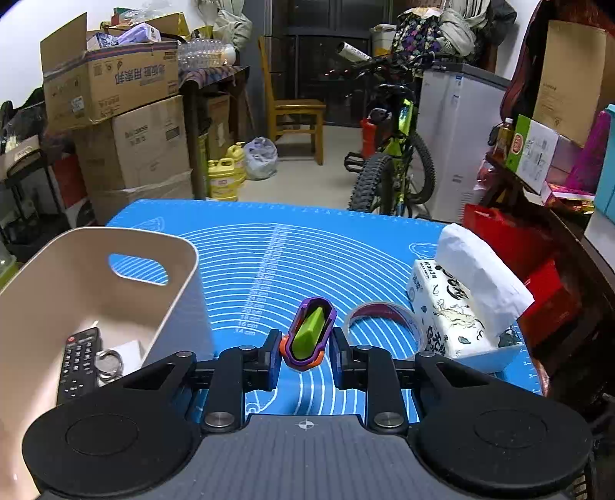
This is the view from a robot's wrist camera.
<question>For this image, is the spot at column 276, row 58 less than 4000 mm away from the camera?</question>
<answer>Yep.</answer>
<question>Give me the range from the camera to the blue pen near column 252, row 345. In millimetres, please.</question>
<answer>Blue pen not visible.</answer>
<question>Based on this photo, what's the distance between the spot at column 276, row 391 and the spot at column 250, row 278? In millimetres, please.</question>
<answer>158</answer>
